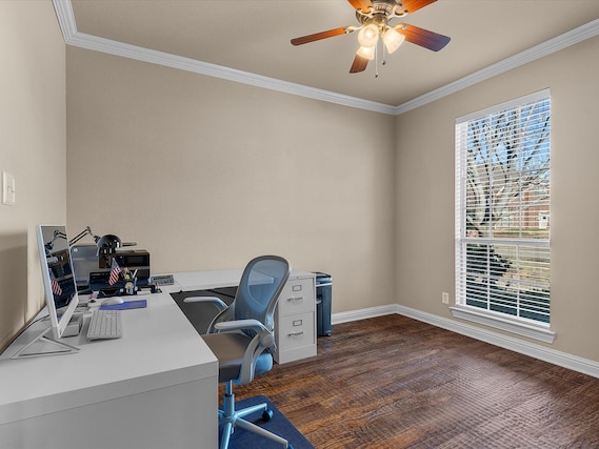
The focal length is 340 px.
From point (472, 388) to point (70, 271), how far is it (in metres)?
2.69

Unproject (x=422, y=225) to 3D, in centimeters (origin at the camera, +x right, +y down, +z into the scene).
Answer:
(150, 1, 416)

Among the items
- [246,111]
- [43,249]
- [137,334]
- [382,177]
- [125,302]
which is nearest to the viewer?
[43,249]

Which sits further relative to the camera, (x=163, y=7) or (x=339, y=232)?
(x=339, y=232)

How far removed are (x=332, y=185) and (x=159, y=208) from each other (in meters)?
1.95

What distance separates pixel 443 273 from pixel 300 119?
2.39m

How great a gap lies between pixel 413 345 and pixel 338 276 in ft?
3.74

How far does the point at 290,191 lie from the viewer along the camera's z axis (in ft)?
12.4

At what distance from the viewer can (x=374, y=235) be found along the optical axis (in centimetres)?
438

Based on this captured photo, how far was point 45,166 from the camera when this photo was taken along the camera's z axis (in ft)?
6.66

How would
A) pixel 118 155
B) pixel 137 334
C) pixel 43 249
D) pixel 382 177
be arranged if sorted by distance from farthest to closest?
1. pixel 382 177
2. pixel 118 155
3. pixel 137 334
4. pixel 43 249

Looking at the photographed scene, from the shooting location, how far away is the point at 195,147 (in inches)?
128

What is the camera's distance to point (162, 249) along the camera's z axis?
3.10 meters

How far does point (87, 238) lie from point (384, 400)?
8.66 feet

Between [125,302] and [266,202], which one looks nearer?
[125,302]

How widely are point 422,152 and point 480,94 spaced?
2.87 feet

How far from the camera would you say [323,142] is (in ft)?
13.1

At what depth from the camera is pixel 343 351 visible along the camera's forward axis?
3203 millimetres

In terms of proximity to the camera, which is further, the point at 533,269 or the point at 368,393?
the point at 533,269

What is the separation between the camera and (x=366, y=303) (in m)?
4.30

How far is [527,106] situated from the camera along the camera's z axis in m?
3.14

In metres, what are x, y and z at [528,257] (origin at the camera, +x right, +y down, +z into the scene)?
(2.12, 0.30, 3.15)

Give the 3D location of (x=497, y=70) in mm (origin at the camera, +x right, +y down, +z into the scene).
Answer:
(1919, -1490, 3305)
